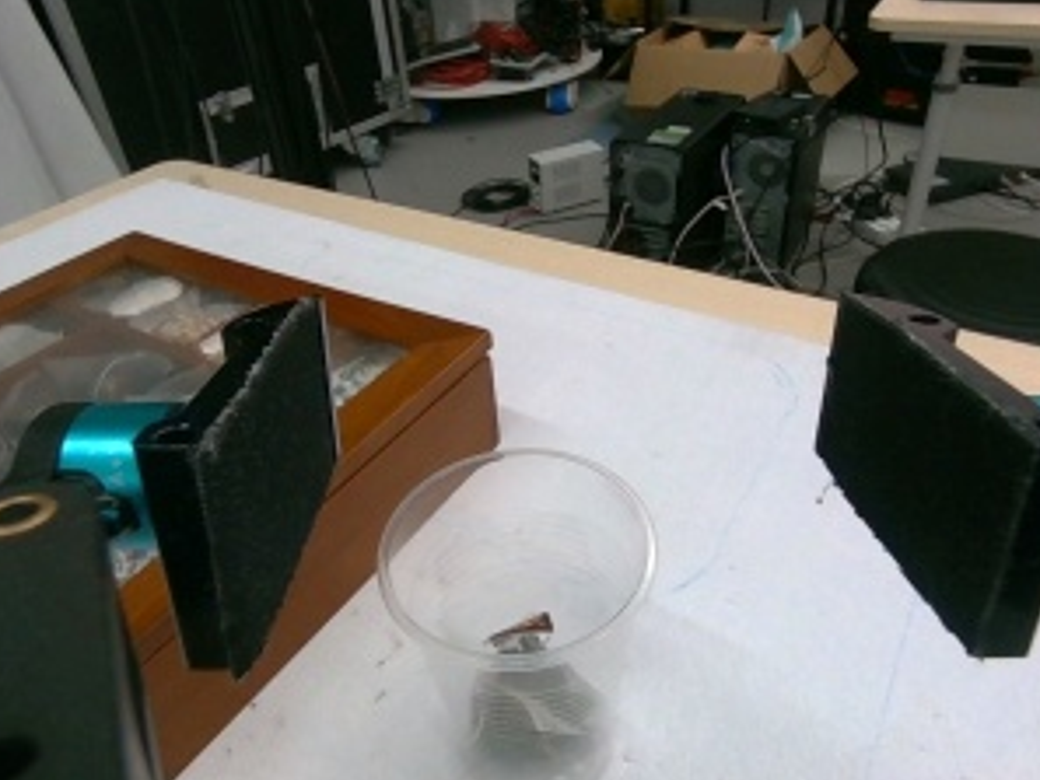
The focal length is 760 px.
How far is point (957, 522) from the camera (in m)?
0.081
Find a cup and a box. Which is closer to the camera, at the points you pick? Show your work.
Cup: pixel (520, 543), depth ≈ 22.9 cm
Box: pixel (705, 54), depth ≈ 237.4 cm
Comparison: 22.9 < 237.4
Closer to the camera: cup
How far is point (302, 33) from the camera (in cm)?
211.7
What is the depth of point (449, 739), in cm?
24.8
